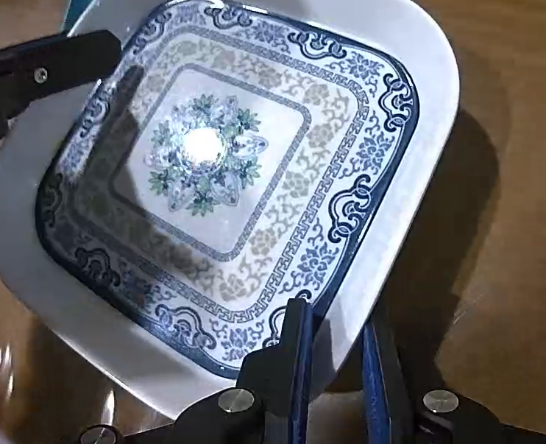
How far from point (265,18) is point (497,302)? Use mm. A rough figure will do. Answer: 130 millimetres
From the camera's viewpoint, is point (497,302) closer in than point (265,18)? Yes or no? Answer: yes
What distance separates point (39,11) from the camera? Use mm. A rough figure will do. Answer: 336 millimetres
Let me know whether point (210,101) is farther from the camera than 300 millimetres. Yes or no? Answer: no
What's the depth of point (413,328) in this frame? Use mm. A rough figure will do. Answer: 142 millimetres
How far off is point (515,162) from whoever took this picture? Use mm. A rough figure will do. Answer: 144 millimetres
